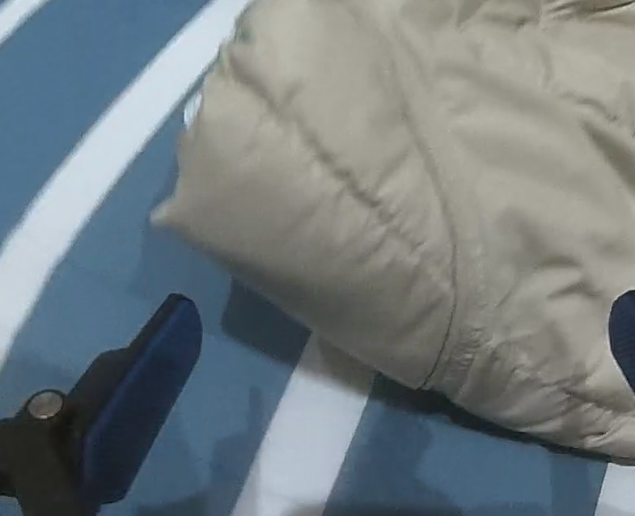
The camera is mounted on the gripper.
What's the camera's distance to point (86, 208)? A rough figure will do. Approximately 20 centimetres.
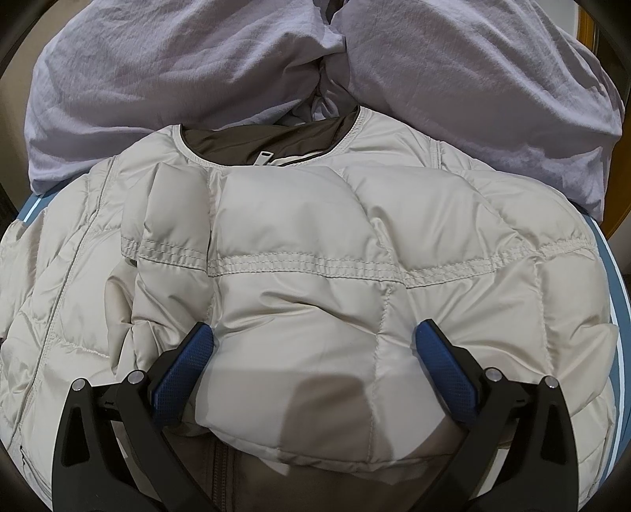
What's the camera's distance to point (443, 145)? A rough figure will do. Approximately 21 centimetres.
